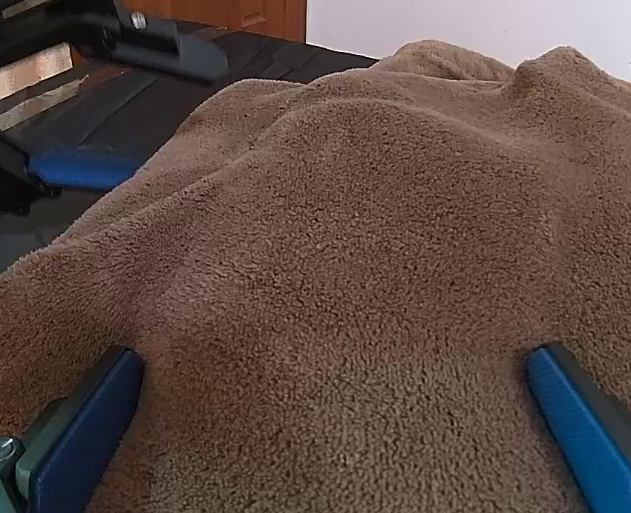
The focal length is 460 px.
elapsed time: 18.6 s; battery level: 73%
Question: depth of the spot at column 214, row 209 relative to the spot at column 303, row 405, how much more
[inches]
Answer: Approximately 1.3 inches

Question: Estimate depth: the brown fleece towel at column 417, row 247. [inches]
Answer: Approximately 5.7 inches

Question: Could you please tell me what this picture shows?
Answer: It shows a fluffy brown cloth draped in a raised heap over a dark surface, with blue-padded gripper fingers at the edges of the view.

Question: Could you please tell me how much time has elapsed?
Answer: 18.6 seconds

Question: Can you measure the spot at column 303, row 405 to the spot at column 484, row 358? [inches]
Answer: Approximately 2.1 inches

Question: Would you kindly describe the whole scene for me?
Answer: A fuzzy brown cloth fills most of the view, lying in soft folds over a dark surface. Blue-padded gripper fingers reach in at the bottom left and bottom right, and another black device with a blue pad is at the upper left. Behind them are a pale wall and some brown wooden panelling.

Question: Calculate the distance from the brown fleece towel at column 417, row 247 to the spot at column 214, row 209. [inches]
Answer: Approximately 2.7 inches

